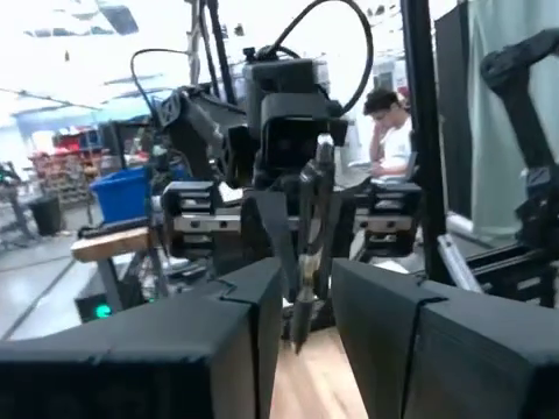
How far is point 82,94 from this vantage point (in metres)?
4.622

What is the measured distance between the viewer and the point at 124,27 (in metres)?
4.451

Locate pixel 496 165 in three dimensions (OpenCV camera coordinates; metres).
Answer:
(1.575, -0.317, 2.730)

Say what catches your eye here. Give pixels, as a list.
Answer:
- dark pen (304,250)

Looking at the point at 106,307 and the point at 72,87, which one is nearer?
the point at 106,307

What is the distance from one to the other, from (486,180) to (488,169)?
0.085 m

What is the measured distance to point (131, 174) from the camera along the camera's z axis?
6.079 ft

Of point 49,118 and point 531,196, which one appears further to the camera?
point 49,118

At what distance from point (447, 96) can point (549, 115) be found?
889 mm

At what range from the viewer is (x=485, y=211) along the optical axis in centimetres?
279.1

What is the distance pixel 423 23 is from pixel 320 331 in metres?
0.512

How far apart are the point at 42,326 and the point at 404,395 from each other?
125.85 inches

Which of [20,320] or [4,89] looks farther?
[4,89]

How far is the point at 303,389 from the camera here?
1.649 feet

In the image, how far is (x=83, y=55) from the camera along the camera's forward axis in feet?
14.749

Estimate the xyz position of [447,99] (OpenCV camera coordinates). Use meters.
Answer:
(1.377, -0.902, 3.089)

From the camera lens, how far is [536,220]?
0.713 meters

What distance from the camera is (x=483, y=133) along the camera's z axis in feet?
8.870
